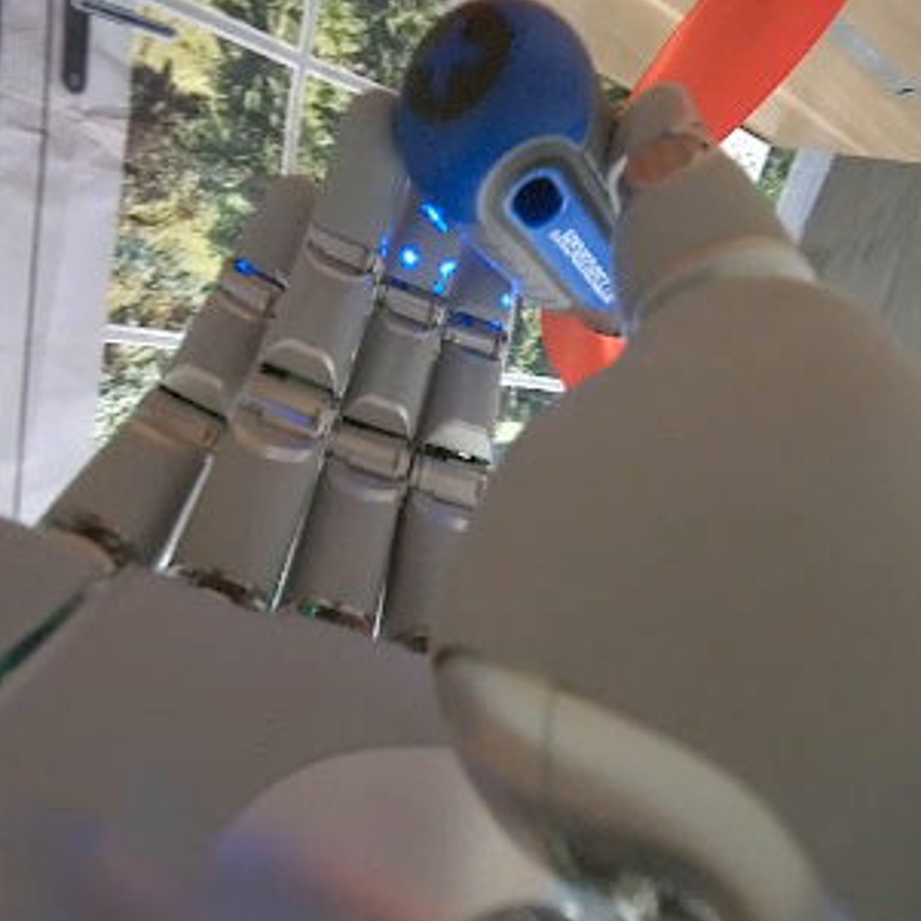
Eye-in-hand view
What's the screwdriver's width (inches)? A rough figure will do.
1 inch.
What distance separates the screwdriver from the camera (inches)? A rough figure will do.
4 inches.
